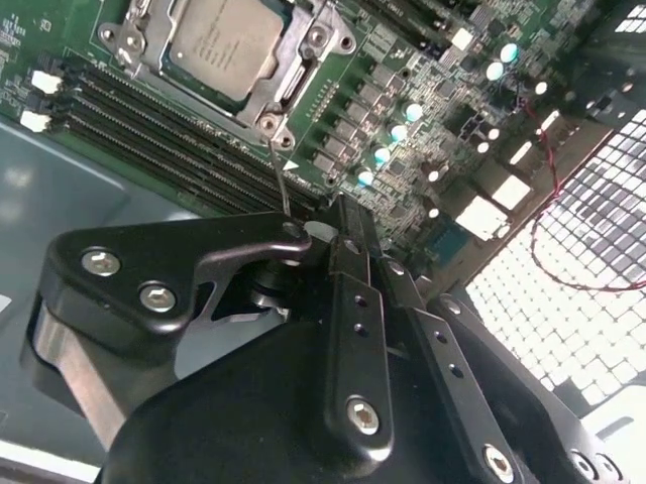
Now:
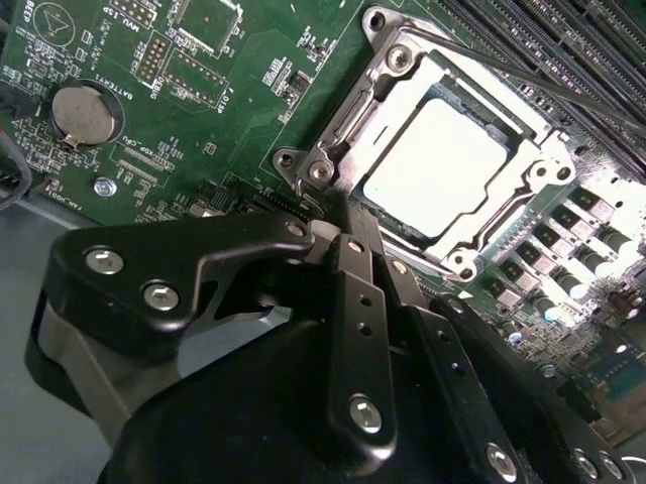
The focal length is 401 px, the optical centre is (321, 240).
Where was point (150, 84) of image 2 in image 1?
out of view
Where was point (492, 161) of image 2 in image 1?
[272, 28]
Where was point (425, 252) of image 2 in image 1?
[238, 118]
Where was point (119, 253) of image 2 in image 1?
on the gripper
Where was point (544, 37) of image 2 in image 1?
out of view
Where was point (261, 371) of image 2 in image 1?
on the gripper
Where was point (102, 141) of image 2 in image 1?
out of view
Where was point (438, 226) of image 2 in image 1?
[241, 90]
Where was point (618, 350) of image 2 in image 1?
[430, 214]
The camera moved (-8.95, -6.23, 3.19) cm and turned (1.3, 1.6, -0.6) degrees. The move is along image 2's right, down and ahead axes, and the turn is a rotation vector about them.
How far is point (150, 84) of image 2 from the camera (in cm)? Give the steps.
In image 1: out of view, so can't triangulate
Estimated depth ≈ 13.7 cm
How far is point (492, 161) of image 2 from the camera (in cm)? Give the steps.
In image 1: (272, 28)
Lens distortion: small
With the camera's turn undone = (272, 28) rotated by (-1.3, -1.6, 0.6) degrees = (263, 38)
Parallax in x = 263 - 492 = -229 px
Pixels from centre = 263 - 321 = -58 px
Depth = (focal length × move right - pixels from centre × move ahead) / parallax = (401 × (-8.95) - (-58) × 3.19) / (-229) = (-3588.95 - (-185.02)) / (-229) = -3403.93 / (-229) = 14.9 cm
